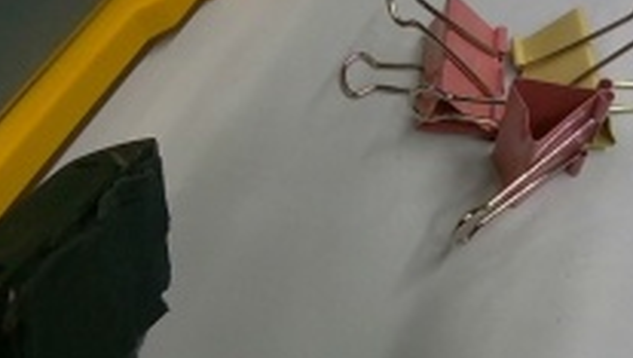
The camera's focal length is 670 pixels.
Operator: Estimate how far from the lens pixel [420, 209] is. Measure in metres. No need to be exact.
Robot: 0.20 m
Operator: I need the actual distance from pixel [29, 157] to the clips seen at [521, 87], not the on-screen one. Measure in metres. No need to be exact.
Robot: 0.14 m
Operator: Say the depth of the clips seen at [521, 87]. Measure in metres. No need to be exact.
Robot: 0.17 m
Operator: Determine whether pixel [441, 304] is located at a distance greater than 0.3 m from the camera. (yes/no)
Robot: no
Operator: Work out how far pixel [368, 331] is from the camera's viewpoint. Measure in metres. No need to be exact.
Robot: 0.19 m
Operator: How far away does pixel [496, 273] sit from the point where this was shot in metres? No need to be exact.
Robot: 0.19 m
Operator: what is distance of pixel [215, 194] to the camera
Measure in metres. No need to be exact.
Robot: 0.21 m
